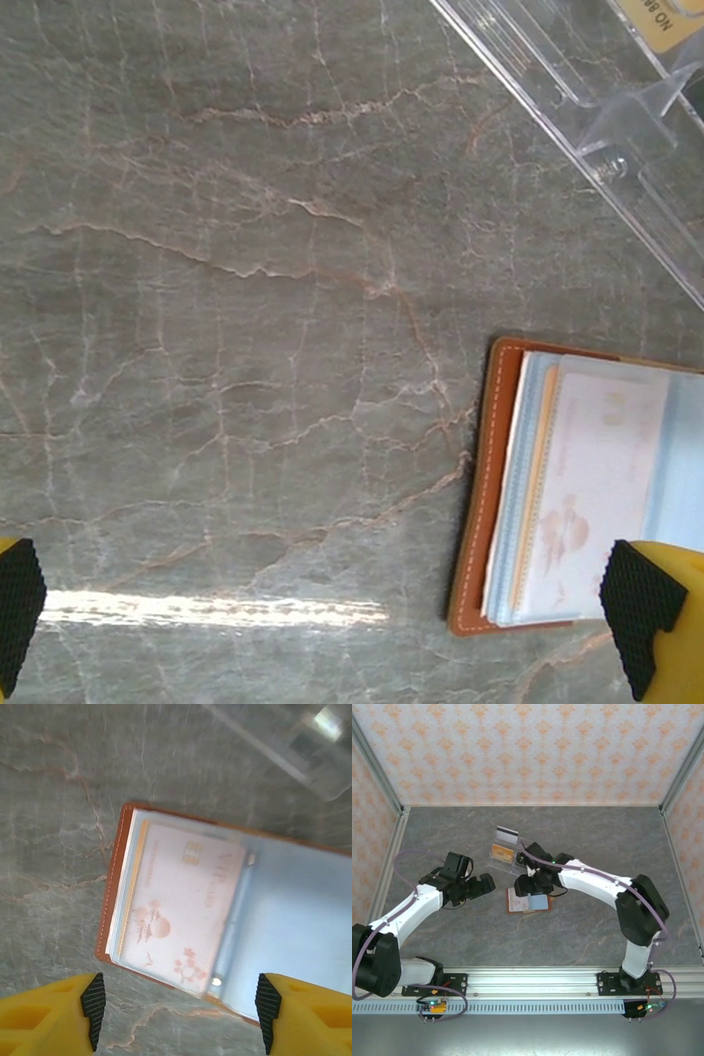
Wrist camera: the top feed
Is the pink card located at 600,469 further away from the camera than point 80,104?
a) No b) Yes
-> b)
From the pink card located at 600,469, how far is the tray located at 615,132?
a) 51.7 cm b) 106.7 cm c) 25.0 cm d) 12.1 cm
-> d)
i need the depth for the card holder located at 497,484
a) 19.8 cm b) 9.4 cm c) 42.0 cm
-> a)
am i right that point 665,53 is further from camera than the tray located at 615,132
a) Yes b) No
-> b)
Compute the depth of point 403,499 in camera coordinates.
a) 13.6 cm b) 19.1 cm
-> b)
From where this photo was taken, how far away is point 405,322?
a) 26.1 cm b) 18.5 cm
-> b)
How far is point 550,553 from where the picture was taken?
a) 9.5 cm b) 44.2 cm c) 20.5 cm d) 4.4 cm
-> c)
